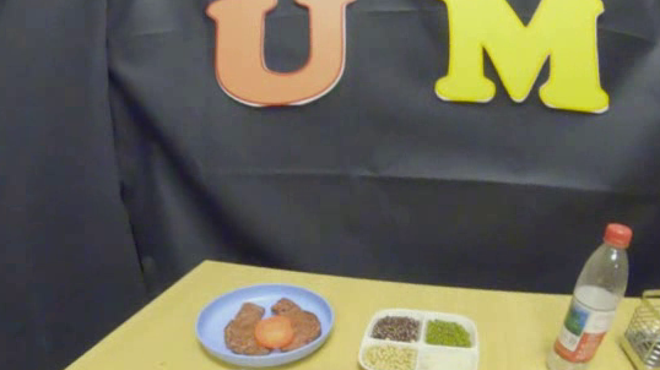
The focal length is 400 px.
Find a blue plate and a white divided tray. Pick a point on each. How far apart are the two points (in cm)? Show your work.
Blue plate: pixel (268, 293), depth ≈ 65.3 cm
White divided tray: pixel (443, 364), depth ≈ 47.4 cm
Offset in the image plane ≈ 26.4 cm
Depth offset = 65.3 - 47.4 = 17.9 cm
Total distance = √(offset in the image plane² + depth offset²) = √(26.4² + 17.9²) = 31.9 cm
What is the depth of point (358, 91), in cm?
72.4
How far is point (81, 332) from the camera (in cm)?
76.9
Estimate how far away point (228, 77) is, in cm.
75.9
